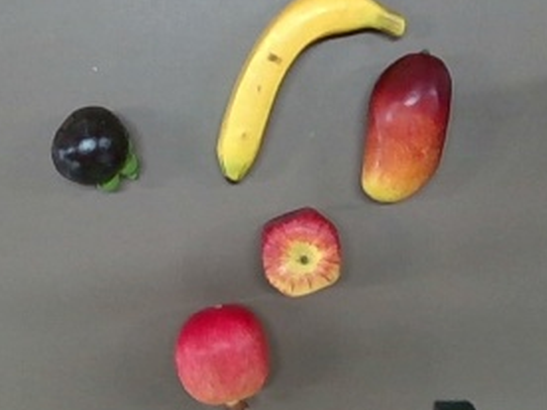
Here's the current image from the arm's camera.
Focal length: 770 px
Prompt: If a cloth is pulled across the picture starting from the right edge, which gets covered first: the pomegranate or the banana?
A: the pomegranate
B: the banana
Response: B

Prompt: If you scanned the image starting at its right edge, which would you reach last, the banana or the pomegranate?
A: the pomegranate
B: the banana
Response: A

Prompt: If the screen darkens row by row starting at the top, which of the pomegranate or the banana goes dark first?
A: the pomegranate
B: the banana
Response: B

